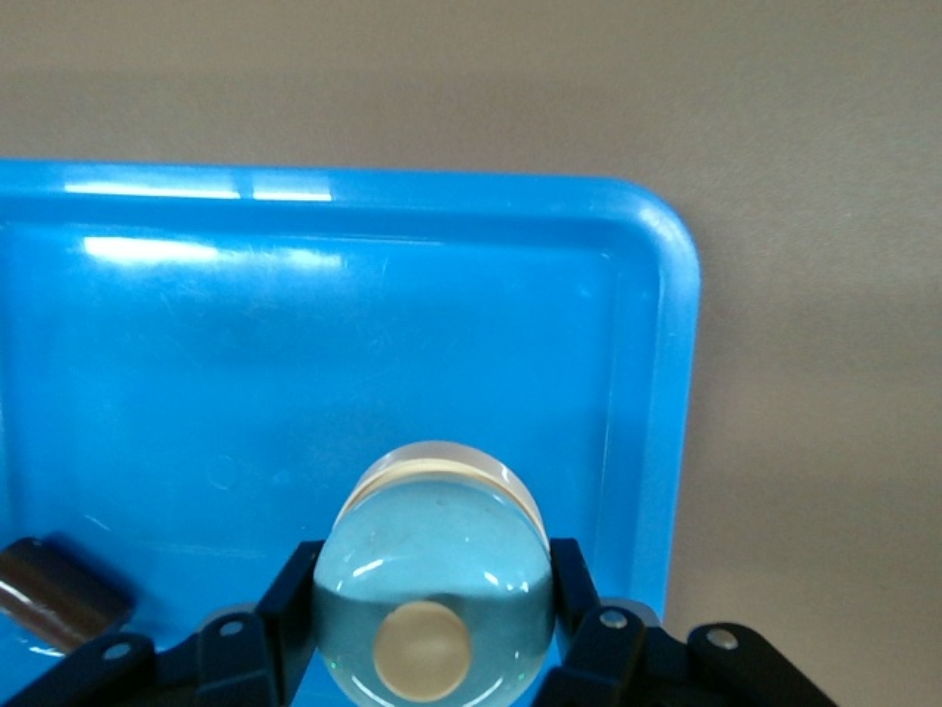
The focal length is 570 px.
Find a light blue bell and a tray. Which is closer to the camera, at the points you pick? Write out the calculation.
Light blue bell: pixel (436, 591), depth ≈ 11.4 cm
Tray: pixel (671, 370), depth ≈ 20.0 cm
Depths: 11.4 < 20.0
Closer: light blue bell
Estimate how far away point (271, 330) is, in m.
0.247
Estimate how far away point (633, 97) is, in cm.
21.8
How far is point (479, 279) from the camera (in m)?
0.232
